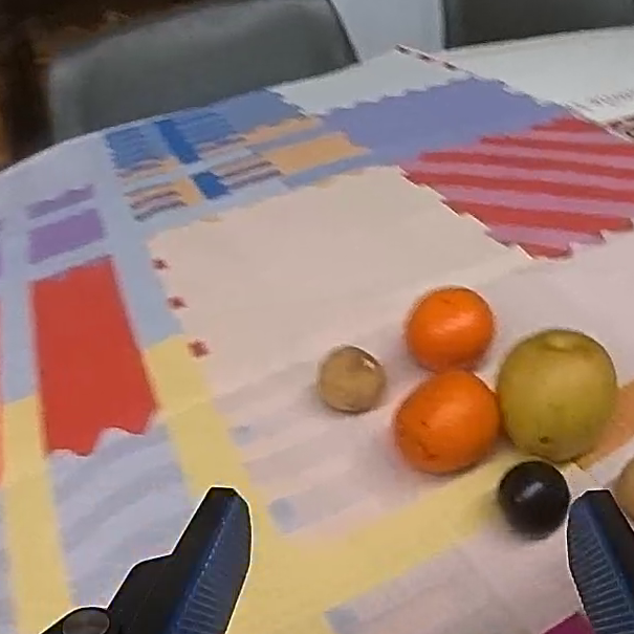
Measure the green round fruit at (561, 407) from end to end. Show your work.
Real span ~ 5.0 cm
Edges: (545, 330), (572, 459)
Span in pixels = sqrt((572 - 545)**2 + (459 - 330)**2) = 132 px
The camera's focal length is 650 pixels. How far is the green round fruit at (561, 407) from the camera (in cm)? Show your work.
Depth = focal length * real span / span in pixels = 650 * 5.0 / 132 = 24.6 cm
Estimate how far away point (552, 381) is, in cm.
22.5
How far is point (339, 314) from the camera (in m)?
0.331
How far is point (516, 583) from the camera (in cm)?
20.9
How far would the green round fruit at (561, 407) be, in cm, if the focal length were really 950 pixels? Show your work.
Depth = focal length * real span / span in pixels = 950 * 5.0 / 132 = 36.0 cm
